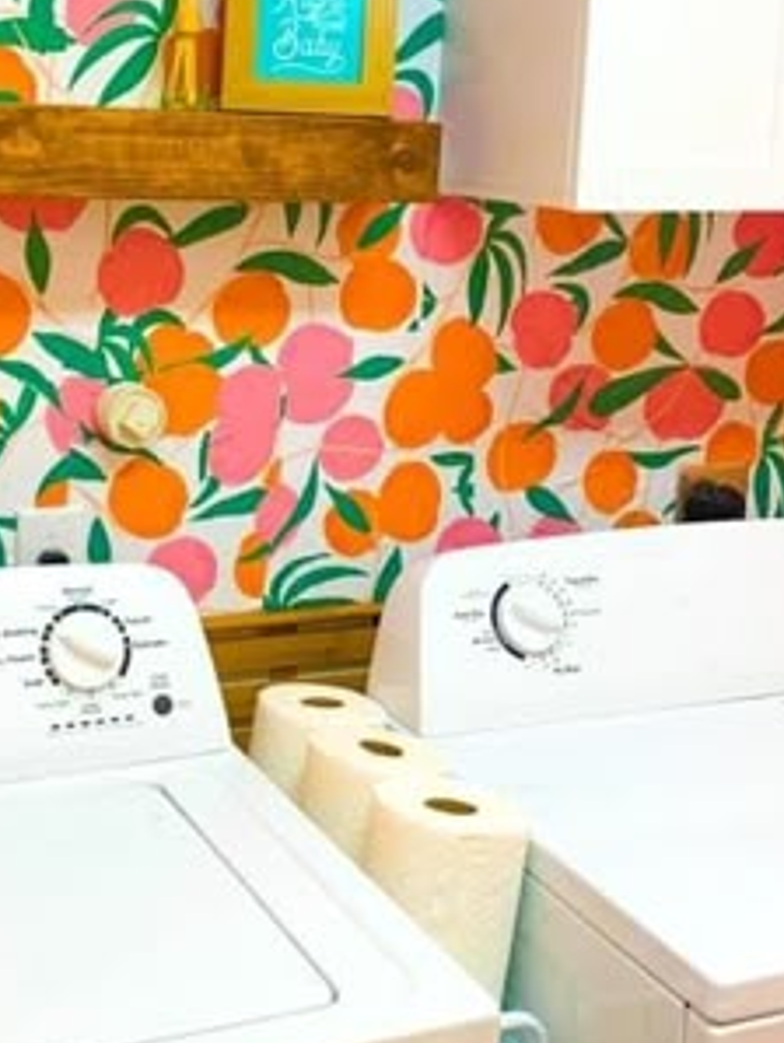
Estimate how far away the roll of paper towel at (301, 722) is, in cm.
179.0
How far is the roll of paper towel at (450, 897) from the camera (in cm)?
151.8
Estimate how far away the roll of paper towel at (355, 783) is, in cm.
165.9
